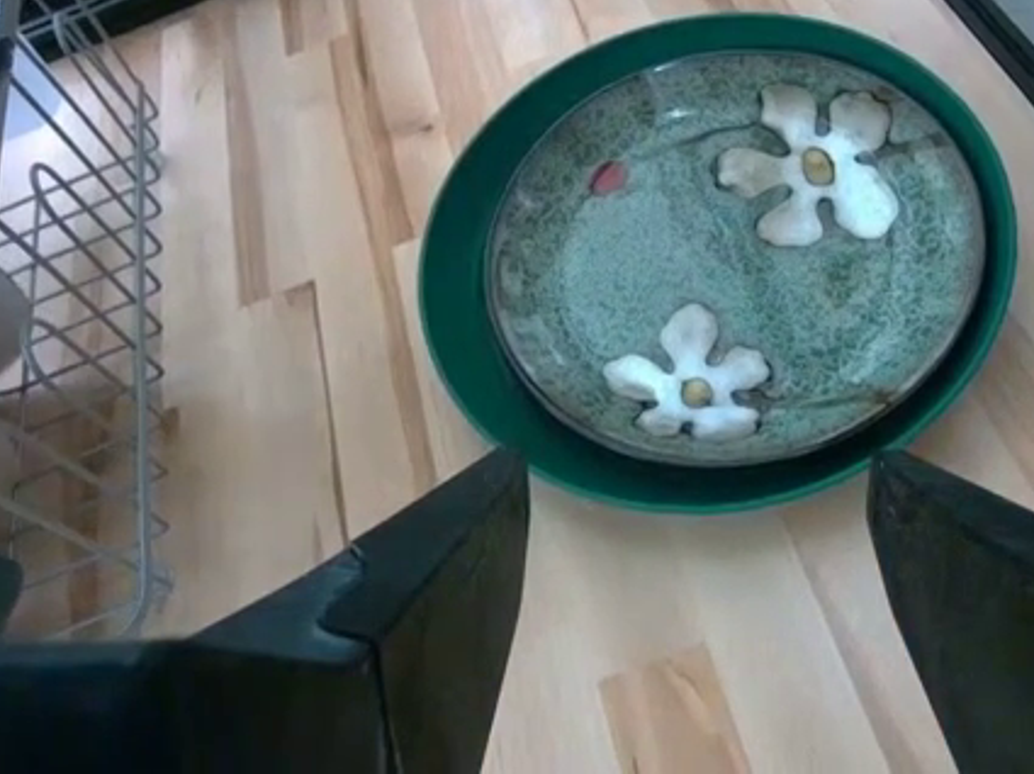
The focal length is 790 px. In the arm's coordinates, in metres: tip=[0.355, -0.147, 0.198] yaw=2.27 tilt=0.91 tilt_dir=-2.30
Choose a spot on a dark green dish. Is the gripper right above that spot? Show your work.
Dark green dish: at (636, 483)
Where the gripper would land: (762, 688)
Offset right in the image ~ -0.040 m
Offset up in the image ~ 0.069 m
Image right, in the arm's axes = (cos(yaw), sin(yaw)) = (cos(2.27), sin(2.27)) = (-0.644, 0.765)
Image up, in the arm's axes = (-sin(yaw), cos(yaw)) = (-0.765, -0.644)
Move = offset right * image right + offset up * image up = -0.040 * (-0.644, 0.765) + 0.069 * (-0.765, -0.644) = (-0.027, -0.075) m
New position = tip + move = (0.355, -0.147) + (-0.027, -0.075) = (0.328, -0.222) m
Length of the move = sqrt((-0.027)**2 + (-0.075)**2) = 0.080 m
Lined up (within 0.02 m)? 0.080 >= 0.02, so no
